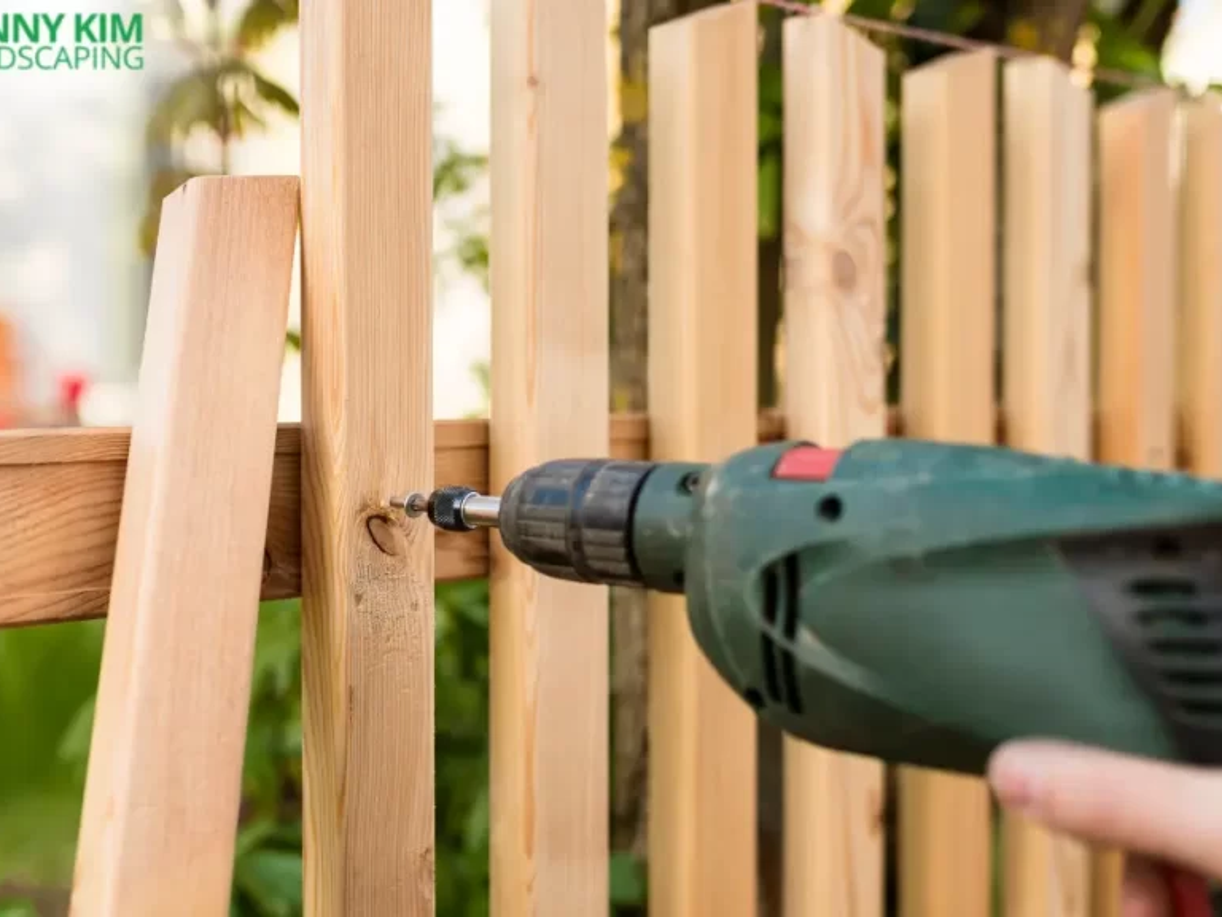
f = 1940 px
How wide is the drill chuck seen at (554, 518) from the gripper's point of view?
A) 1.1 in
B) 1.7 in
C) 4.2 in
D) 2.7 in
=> B
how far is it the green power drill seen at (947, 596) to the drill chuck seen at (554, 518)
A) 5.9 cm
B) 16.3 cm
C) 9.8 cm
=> B
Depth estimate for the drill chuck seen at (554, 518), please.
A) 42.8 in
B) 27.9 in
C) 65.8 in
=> B
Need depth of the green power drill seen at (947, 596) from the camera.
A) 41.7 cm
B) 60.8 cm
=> B
